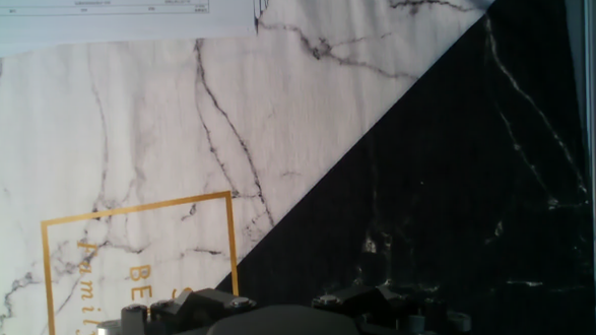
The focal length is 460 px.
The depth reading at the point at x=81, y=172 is 16.3 in.
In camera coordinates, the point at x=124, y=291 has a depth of 16.4 in.
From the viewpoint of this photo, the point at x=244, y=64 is 16.4 in away.
